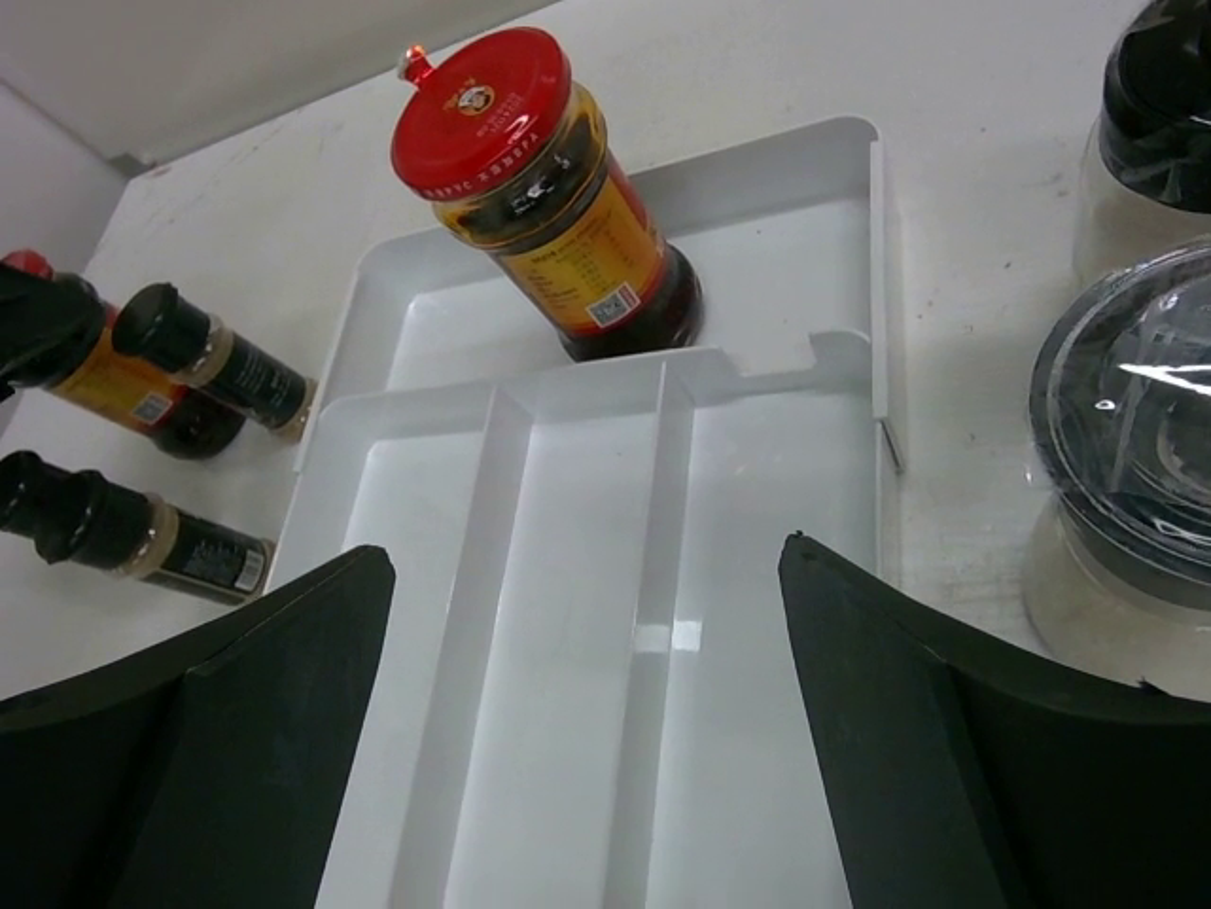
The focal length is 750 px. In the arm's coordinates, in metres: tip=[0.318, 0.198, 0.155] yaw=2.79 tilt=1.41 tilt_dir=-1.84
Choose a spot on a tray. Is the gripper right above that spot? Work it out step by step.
Tray: at (587, 737)
Spot straight below the gripper: (775, 688)
Gap right in the image ≈ -0.072 m
Gap up in the image ≈ -0.010 m
Image right, in the arm's axes = (cos(yaw), sin(yaw)) = (cos(2.79), sin(2.79)) = (-0.939, 0.344)
Image up, in the arm's axes = (-sin(yaw), cos(yaw)) = (-0.344, -0.939)
Move = gap right × image right + gap up × image up = -0.072 × (-0.939, 0.344) + (-0.010) × (-0.344, -0.939) = (0.071, -0.015) m
Goal = tip + move = (0.318, 0.198) + (0.071, -0.015) = (0.389, 0.183) m
Distance to move = √(0.071² + (-0.015)²) = 0.073 m
Lined up (within 0.02 m)? 0.073 ≥ 0.02, so no
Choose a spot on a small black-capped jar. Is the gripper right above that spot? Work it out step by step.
Small black-capped jar: at (161, 330)
Spot straight below the gripper: (775, 688)
Gap right in the image ≈ -0.244 m
Gap up in the image ≈ 0.171 m
Image right, in the arm's axes = (cos(yaw), sin(yaw)) = (cos(2.79), sin(2.79)) = (-0.939, 0.344)
Image up, in the arm's axes = (-sin(yaw), cos(yaw)) = (-0.344, -0.939)
Move = gap right × image right + gap up × image up = -0.244 × (-0.939, 0.344) + 0.171 × (-0.344, -0.939) = (0.170, -0.245) m
Goal = tip + move = (0.318, 0.198) + (0.170, -0.245) = (0.488, -0.047) m
Distance to move = √(0.170² + (-0.245)²) = 0.298 m
Lined up (within 0.02 m)? 0.298 ≥ 0.02, so no
